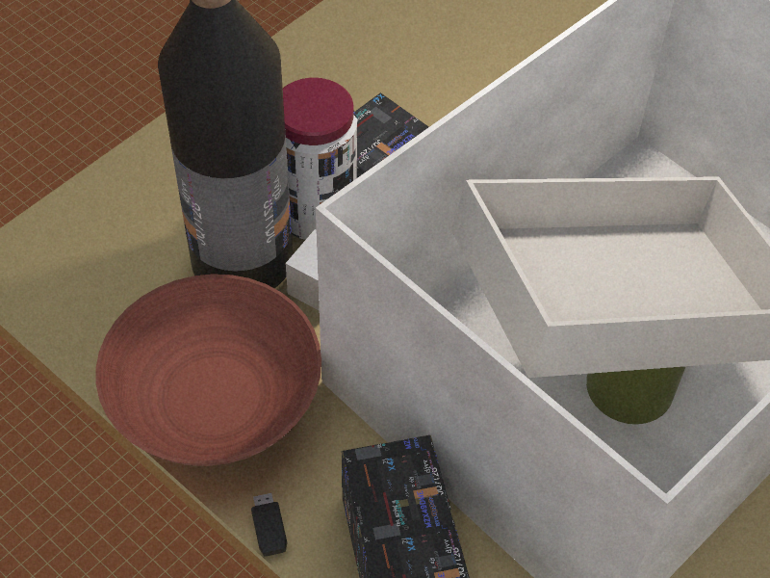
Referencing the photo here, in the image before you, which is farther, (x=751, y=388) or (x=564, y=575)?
(x=751, y=388)

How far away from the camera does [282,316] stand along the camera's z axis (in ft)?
3.363

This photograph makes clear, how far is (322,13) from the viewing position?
1.288 metres

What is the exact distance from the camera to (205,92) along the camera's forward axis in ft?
2.906

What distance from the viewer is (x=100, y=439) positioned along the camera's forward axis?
1889 millimetres

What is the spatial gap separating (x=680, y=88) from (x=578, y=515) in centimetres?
45.4

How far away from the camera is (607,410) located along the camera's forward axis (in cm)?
100.9

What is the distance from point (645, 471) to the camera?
986 millimetres

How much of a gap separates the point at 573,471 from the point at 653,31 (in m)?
0.442

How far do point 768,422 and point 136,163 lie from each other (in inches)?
24.40

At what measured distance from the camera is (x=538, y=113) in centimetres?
100.4

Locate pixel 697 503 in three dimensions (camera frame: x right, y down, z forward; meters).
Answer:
(0.199, 0.136, 0.811)

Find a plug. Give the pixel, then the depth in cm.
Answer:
(269, 525), 94.6 cm

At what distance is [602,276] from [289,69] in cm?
43.9

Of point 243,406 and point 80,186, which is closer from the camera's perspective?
point 243,406

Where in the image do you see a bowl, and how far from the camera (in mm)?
(208,369), 1031 mm

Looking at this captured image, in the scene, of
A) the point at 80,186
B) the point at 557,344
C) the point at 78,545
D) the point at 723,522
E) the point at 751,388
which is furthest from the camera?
the point at 78,545

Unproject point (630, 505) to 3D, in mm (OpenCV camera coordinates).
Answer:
(147, 129, 763)

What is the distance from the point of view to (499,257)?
0.881 meters
